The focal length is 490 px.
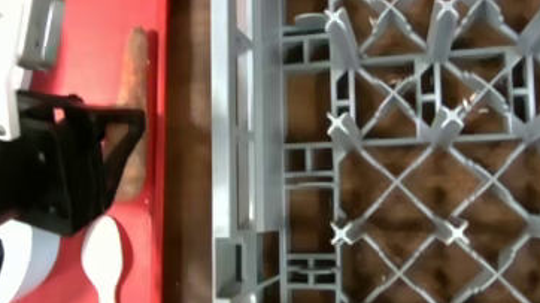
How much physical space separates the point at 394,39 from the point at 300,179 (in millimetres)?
107

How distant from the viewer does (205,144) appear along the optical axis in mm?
346

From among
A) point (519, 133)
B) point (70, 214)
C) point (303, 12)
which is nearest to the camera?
point (70, 214)

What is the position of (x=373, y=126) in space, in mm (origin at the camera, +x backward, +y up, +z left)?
(-302, 16, -65)

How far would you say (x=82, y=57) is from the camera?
37.8cm

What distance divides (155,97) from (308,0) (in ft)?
0.41

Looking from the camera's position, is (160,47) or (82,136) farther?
(160,47)

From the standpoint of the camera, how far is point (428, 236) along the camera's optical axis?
0.29 m

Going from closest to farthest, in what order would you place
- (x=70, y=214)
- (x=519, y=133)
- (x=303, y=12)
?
(x=70, y=214)
(x=519, y=133)
(x=303, y=12)

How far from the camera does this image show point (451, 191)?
29.3 cm

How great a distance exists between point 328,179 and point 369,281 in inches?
2.71

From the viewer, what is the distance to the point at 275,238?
1.017 ft

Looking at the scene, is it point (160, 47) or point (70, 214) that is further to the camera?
point (160, 47)

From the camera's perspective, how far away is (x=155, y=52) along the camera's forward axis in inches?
13.95

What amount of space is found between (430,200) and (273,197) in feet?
0.32

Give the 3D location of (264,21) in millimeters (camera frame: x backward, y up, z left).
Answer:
(-295, 78, 3)

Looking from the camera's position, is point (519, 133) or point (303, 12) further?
point (303, 12)

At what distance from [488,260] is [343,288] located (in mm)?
88

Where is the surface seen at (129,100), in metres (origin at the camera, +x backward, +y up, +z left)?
(-0.338, 0.035, 0.097)

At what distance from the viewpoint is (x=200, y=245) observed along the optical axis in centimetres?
33.8

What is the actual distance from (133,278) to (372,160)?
189 mm

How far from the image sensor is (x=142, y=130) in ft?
1.07

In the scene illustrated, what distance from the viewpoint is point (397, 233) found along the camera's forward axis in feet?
0.99
